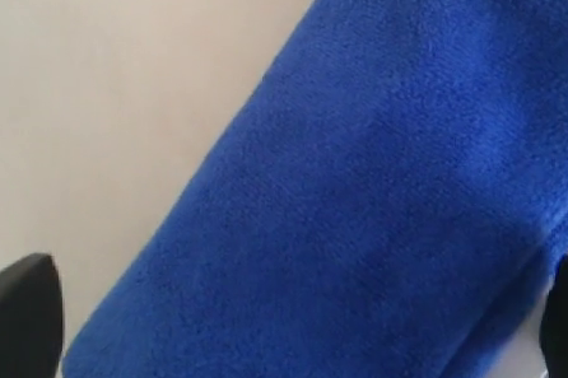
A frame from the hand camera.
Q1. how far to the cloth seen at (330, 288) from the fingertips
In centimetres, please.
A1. My estimate: 0.5 cm.

